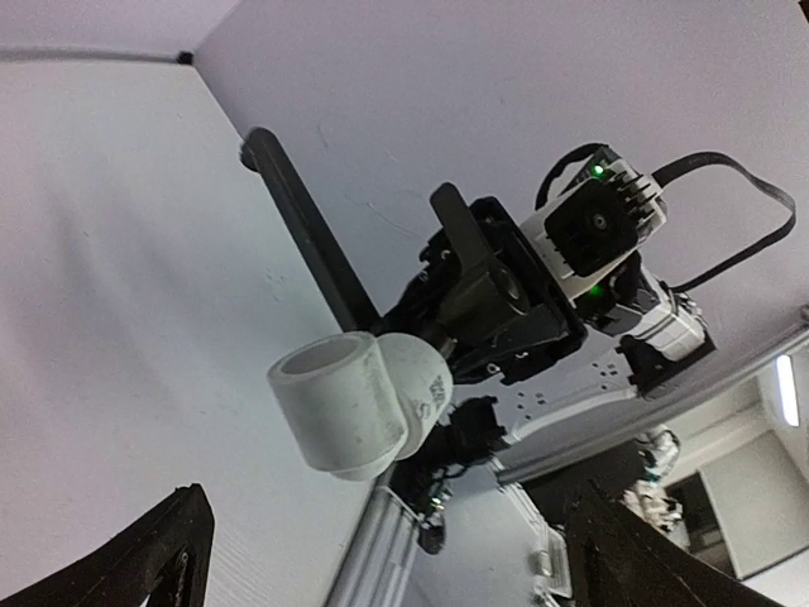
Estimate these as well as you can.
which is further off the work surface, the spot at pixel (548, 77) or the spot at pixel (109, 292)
the spot at pixel (548, 77)

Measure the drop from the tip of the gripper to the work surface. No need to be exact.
around 292 mm

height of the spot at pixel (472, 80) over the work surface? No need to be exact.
around 355 mm

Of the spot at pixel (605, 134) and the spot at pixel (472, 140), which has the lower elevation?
the spot at pixel (472, 140)

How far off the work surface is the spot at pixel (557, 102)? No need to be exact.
around 445 mm

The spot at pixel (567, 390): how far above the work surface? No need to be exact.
around 258 mm

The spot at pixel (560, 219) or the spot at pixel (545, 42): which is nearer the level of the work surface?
the spot at pixel (560, 219)

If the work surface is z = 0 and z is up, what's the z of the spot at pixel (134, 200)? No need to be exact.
around 0 mm

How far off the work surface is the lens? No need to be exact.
around 355 mm

